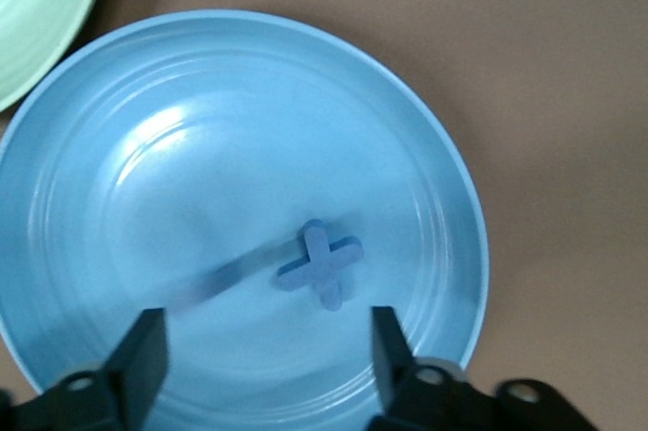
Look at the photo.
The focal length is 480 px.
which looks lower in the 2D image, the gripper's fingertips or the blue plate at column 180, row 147 The gripper's fingertips.
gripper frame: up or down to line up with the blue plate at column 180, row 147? Up.
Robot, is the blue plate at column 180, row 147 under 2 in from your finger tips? no
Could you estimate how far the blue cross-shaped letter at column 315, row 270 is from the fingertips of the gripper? 0.035 m.
